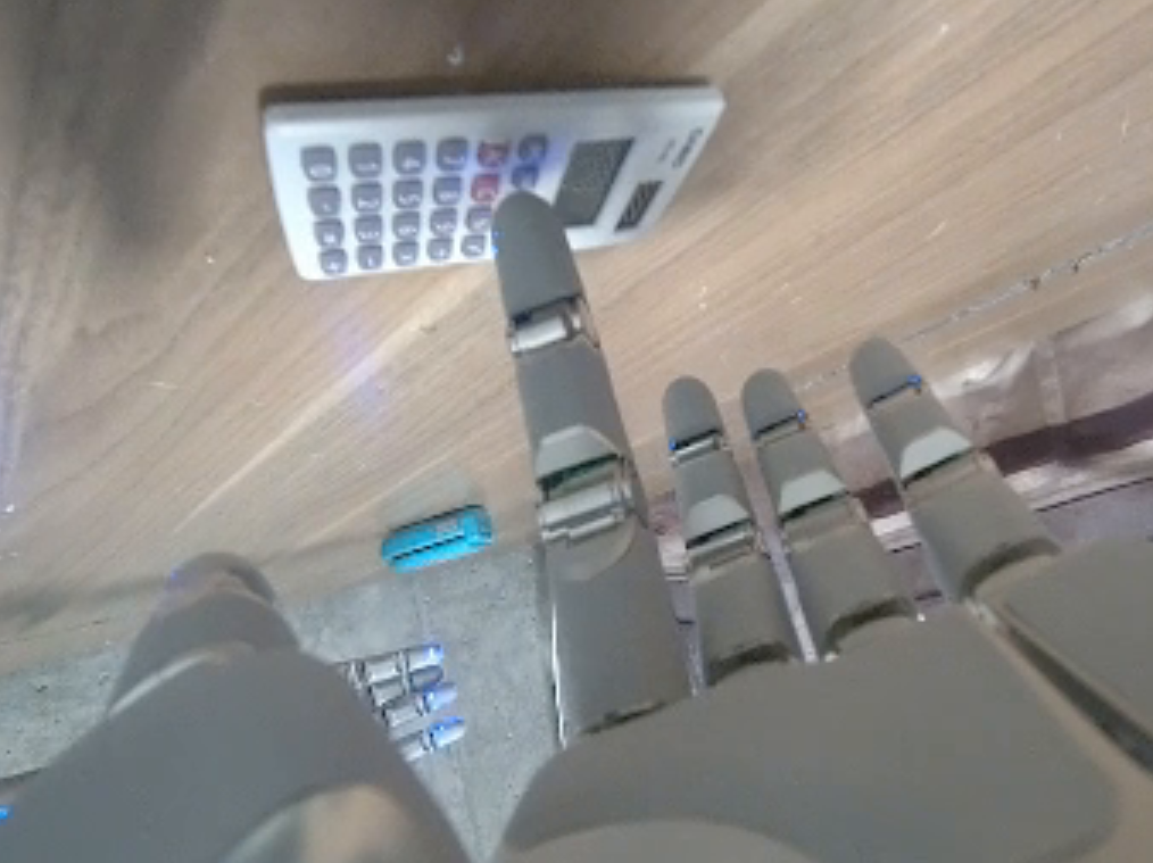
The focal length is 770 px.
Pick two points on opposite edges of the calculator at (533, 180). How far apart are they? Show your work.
True size: about 8.4 cm
Opposite edges: (277, 192), (682, 174)
Size in the image = sqrt((682 - 277)^2 + (192 - 174)^2) = 405 px
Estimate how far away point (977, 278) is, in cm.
40.0
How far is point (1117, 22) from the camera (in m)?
0.188
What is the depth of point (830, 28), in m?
0.155
